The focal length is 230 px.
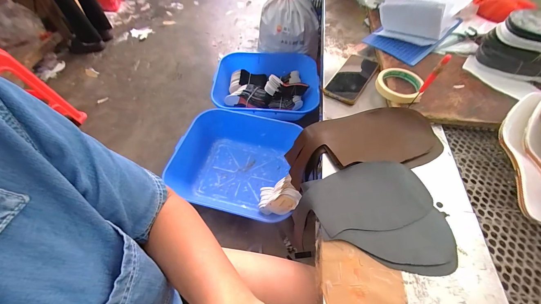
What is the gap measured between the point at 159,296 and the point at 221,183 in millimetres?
954

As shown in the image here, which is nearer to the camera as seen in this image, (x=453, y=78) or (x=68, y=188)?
(x=68, y=188)

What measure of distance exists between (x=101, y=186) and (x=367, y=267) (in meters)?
0.330

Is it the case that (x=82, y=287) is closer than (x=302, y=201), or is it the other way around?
(x=82, y=287)

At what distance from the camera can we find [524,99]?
0.420m

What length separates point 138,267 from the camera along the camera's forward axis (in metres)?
0.199

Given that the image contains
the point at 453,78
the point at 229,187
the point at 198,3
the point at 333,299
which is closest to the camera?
the point at 333,299

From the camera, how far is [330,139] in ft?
1.402

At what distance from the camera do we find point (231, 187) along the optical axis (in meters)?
1.168

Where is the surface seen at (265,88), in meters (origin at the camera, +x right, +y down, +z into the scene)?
(-0.029, -0.397, 1.457)

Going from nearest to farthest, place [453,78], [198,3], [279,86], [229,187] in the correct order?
1. [453,78]
2. [229,187]
3. [279,86]
4. [198,3]

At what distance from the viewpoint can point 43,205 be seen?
0.160 m

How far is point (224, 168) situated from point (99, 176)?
3.380ft

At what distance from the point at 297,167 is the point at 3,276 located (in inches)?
17.24

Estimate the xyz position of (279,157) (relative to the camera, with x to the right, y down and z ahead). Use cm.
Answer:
(4.8, 2.8, 128.1)

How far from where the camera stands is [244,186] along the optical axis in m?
1.169

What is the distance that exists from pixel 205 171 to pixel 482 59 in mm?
1119

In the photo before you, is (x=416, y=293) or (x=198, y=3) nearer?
(x=416, y=293)

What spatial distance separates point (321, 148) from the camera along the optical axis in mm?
434

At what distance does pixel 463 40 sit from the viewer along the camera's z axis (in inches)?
23.32

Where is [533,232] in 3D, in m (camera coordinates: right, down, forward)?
(0.417, 0.127, 0.370)

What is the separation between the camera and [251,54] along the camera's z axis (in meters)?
1.505

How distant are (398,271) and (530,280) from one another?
0.196m
